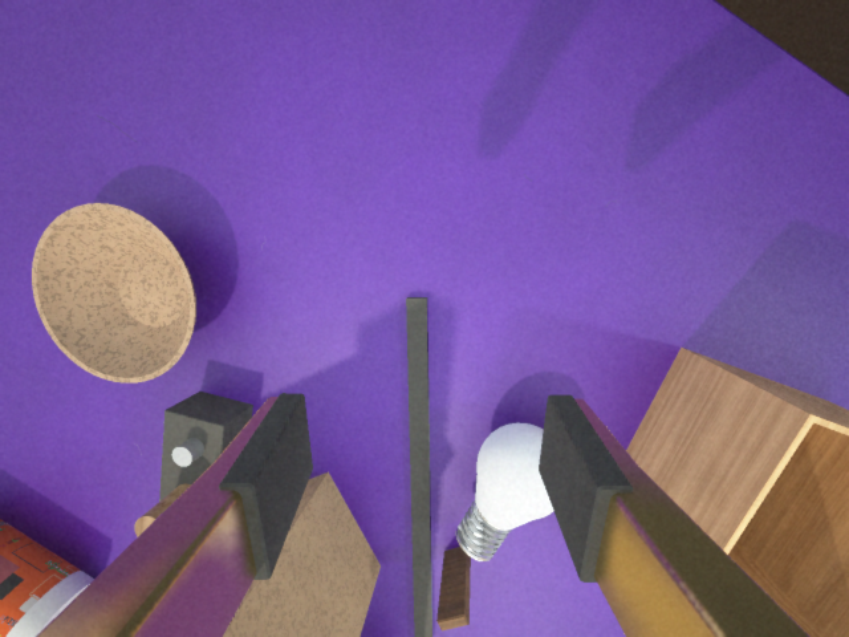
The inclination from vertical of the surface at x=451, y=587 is 0°.
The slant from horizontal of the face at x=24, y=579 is 80°.
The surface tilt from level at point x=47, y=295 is 58°.
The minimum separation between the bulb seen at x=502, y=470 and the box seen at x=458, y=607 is 2.2 centimetres.
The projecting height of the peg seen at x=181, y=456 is 1.1 centimetres.
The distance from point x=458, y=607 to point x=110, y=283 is 29.2 centimetres.
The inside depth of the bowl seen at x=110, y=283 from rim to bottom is 2.9 centimetres.
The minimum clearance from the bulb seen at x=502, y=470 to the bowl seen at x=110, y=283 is 17.8 centimetres.
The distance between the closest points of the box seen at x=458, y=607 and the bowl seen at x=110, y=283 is 20.7 centimetres.
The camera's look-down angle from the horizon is 76°.
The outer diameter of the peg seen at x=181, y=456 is 1.3 centimetres.
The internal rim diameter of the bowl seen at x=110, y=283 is 9.9 centimetres.
